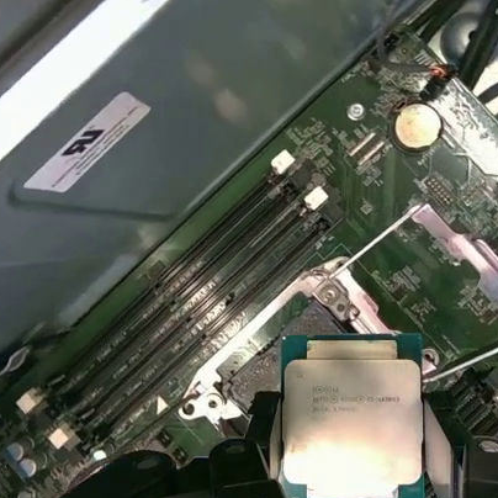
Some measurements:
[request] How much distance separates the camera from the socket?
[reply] Seen from the camera, the socket lies at a depth of 21.4 centimetres.
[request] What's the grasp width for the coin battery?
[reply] The estimated width of the coin battery is 2.2 centimetres.
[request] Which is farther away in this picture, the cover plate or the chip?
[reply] Of the cover plate and the chip, the one with the larger depth is the cover plate.
